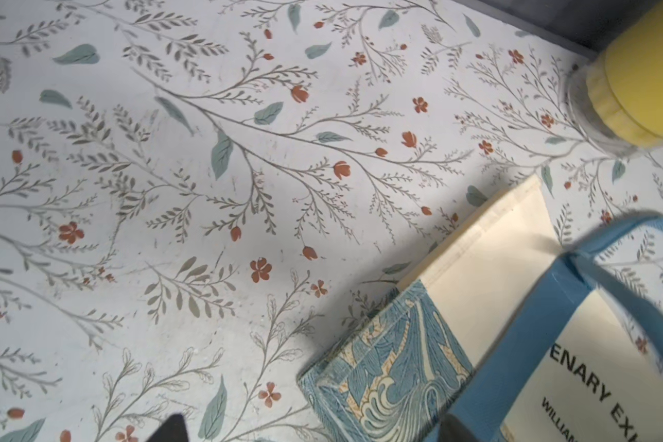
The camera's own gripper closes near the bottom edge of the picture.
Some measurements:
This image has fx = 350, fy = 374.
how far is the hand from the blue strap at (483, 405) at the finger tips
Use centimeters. approx. 19.6 centimetres
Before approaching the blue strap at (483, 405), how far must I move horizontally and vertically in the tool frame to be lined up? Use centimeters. right 11.9 centimetres, down 11.7 centimetres
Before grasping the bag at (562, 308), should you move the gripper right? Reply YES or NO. YES
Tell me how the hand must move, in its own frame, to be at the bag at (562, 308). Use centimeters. right 20.9 centimetres, down 9.2 centimetres, forward 16.8 centimetres
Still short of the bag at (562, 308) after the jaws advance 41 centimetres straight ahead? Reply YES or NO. NO
